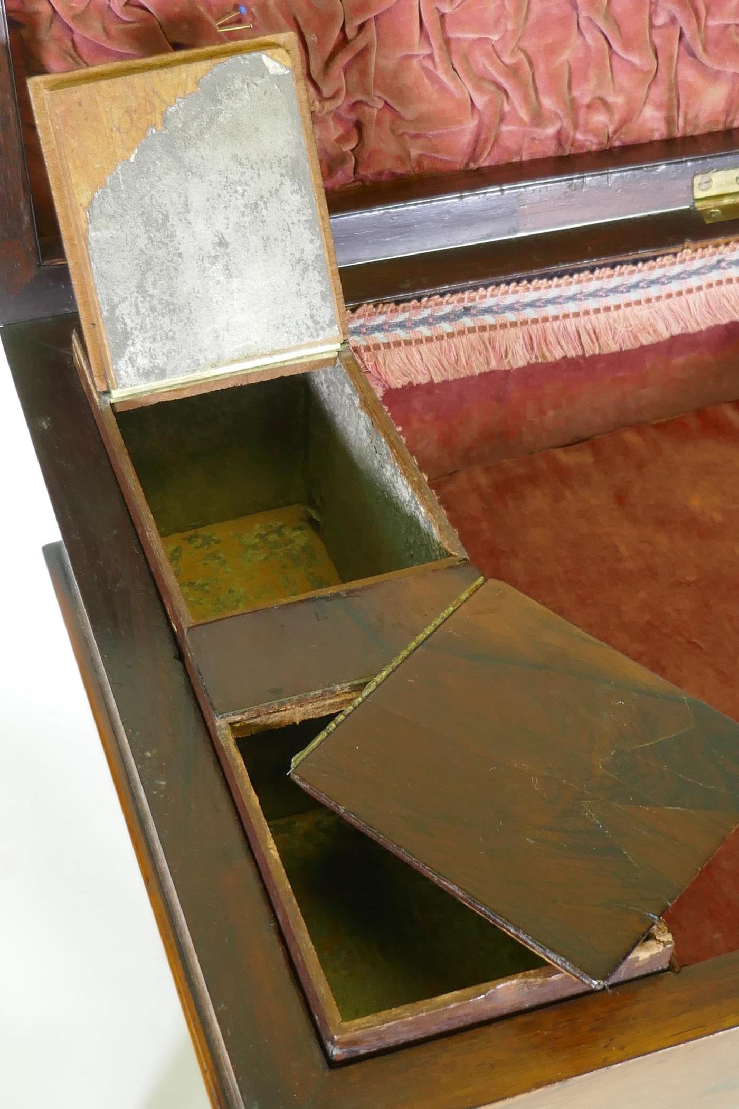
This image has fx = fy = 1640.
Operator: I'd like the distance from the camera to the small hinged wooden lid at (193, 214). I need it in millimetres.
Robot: Approximately 582 millimetres
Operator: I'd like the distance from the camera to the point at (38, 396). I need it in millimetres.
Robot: Approximately 602 millimetres
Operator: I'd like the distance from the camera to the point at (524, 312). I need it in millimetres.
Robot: Approximately 708 millimetres
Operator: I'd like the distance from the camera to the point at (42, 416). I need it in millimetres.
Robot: Approximately 592 millimetres
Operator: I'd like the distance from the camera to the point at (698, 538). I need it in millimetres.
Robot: Approximately 704 millimetres
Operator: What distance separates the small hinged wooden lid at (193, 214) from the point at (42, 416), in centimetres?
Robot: Approximately 9 centimetres
